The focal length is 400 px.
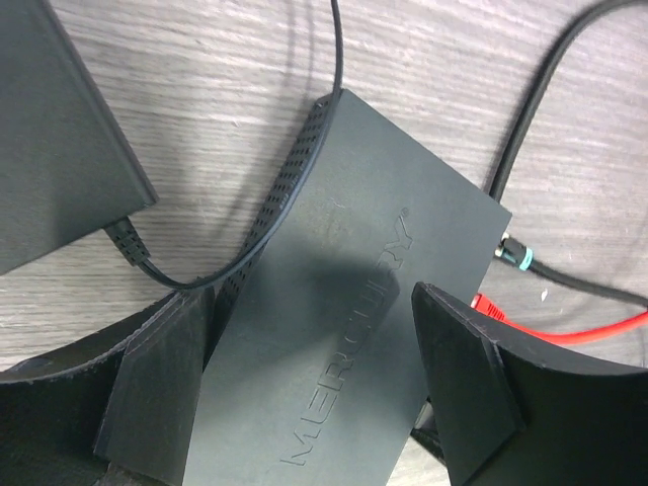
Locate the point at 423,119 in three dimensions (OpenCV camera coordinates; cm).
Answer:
(4.5, -5.7, 18.1)

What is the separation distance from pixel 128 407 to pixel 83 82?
0.255 ft

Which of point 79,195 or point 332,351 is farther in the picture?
point 332,351

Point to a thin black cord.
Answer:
[338,53]

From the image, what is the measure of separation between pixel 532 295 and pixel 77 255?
8.91 inches

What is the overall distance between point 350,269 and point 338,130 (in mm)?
51

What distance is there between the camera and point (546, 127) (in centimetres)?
21.3

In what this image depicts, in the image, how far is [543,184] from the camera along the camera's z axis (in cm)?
21.9

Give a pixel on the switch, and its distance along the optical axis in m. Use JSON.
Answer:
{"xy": [354, 305], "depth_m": 0.153}

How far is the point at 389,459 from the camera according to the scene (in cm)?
17.1

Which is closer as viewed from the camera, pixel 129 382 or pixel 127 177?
pixel 129 382

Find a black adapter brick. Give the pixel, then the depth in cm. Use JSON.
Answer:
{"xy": [51, 133], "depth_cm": 9.7}

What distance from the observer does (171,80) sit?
0.138 metres

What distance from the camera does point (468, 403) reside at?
9.6 centimetres

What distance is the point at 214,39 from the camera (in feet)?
0.463

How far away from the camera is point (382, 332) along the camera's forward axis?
0.159 m

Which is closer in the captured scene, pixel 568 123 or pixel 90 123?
pixel 90 123

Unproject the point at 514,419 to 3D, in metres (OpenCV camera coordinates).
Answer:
(0.035, 0.032, 0.073)

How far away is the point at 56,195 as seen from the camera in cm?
9.9

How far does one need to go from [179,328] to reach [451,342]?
0.242 feet
